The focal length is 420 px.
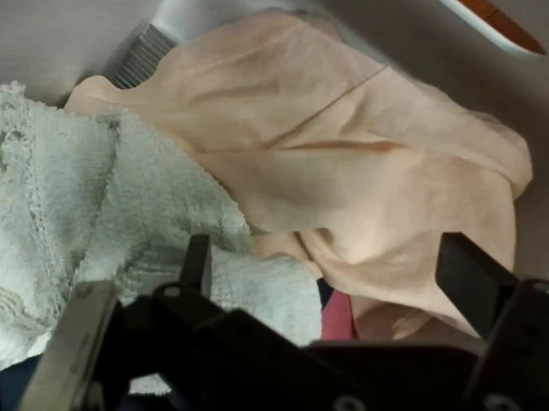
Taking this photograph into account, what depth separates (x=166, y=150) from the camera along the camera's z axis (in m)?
0.200

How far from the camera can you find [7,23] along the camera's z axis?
7.07 inches

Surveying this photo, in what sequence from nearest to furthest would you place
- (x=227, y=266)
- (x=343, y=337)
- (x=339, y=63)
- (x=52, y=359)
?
(x=52, y=359), (x=227, y=266), (x=339, y=63), (x=343, y=337)

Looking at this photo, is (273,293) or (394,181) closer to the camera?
(273,293)

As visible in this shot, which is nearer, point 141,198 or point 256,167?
point 141,198

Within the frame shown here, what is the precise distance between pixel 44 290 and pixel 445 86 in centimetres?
26.5

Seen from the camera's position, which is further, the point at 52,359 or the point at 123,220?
the point at 123,220

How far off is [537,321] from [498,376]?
25mm

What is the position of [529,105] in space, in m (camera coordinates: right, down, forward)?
(0.126, -0.049, 0.215)

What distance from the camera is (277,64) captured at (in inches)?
8.85

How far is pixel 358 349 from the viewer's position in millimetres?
92

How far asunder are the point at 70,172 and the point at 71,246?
36mm

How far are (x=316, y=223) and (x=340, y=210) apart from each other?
0.014m

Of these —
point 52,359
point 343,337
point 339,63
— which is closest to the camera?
point 52,359

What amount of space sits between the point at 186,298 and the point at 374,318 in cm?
19.3

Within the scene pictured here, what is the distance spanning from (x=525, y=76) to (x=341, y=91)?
82 millimetres

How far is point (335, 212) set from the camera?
220 mm

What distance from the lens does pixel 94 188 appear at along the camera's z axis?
0.195 m

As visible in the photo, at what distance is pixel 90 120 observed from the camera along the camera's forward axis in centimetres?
19.7

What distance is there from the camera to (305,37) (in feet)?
0.727

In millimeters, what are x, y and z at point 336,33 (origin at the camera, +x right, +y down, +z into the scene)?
(34, -96, 236)

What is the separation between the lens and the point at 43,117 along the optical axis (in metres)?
0.185

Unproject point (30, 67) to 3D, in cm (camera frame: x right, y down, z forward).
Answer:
(-12.8, -7.3, 21.4)
